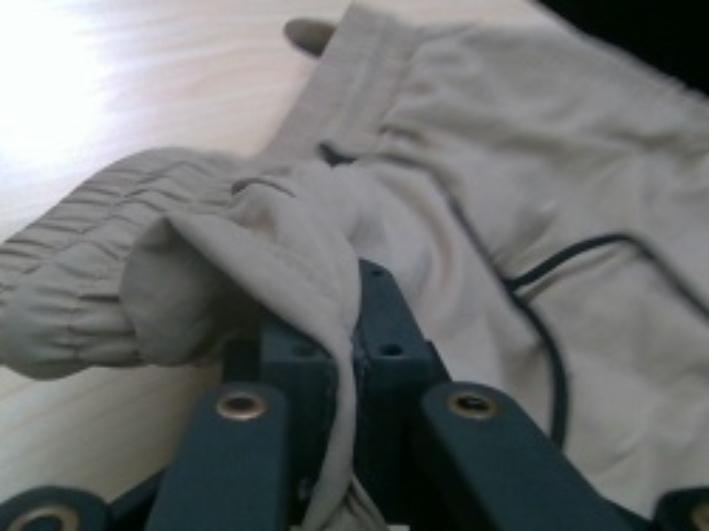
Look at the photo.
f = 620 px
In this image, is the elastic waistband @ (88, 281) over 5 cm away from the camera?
yes
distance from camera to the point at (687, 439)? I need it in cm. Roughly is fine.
~22 cm
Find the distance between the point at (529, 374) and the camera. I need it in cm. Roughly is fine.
~23 cm
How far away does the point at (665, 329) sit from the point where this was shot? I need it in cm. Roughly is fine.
~25 cm
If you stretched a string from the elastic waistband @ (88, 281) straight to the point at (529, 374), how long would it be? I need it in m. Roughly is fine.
~0.18 m
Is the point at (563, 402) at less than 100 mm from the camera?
no
